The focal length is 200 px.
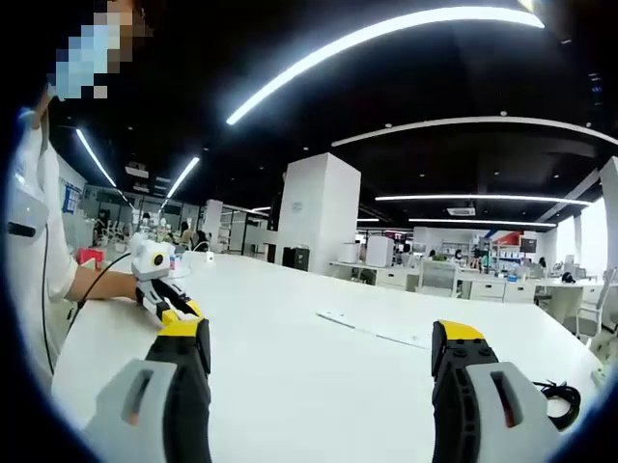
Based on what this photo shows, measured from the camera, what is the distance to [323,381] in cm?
21.8

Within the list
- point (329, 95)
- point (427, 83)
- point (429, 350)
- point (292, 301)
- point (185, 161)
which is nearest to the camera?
point (429, 350)

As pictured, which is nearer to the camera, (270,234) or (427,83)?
(427,83)

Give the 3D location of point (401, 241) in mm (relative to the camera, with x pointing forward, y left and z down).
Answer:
(4819, -2000, 158)

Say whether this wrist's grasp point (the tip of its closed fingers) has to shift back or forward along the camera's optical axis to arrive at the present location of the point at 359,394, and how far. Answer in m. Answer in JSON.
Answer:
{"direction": "forward", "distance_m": 0.063}

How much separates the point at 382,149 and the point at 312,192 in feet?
4.778

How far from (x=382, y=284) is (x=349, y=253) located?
2.584ft

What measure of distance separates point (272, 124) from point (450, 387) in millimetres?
3451

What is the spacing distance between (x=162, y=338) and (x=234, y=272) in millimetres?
977

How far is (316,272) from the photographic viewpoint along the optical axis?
3163 mm

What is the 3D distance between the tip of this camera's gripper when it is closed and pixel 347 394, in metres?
0.151

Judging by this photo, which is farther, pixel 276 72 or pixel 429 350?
pixel 276 72

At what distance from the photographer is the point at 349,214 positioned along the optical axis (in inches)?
149.33

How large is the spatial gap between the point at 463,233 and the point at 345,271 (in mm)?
4028

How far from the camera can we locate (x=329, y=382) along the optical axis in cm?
21.7

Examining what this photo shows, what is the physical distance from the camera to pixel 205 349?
8.4 centimetres

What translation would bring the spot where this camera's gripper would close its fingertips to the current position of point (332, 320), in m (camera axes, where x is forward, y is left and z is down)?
(0.345, -0.018, 0.155)

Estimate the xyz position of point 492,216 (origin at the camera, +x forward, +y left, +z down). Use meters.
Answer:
(4.606, -5.287, -0.577)

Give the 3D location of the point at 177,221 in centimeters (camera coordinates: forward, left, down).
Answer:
(528.7, 453.0, -44.1)

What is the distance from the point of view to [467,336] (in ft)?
0.246

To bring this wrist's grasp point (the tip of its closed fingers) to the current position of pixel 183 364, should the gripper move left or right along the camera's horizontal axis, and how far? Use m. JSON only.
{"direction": "left", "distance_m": 0.067}

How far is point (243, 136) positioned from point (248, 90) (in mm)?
1226

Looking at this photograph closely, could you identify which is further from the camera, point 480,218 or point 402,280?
point 480,218

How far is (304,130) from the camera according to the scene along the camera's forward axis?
9.810 feet

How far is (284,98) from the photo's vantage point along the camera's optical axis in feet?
7.400

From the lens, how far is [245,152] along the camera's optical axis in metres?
3.789

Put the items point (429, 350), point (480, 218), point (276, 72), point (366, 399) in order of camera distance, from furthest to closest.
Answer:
1. point (480, 218)
2. point (276, 72)
3. point (429, 350)
4. point (366, 399)
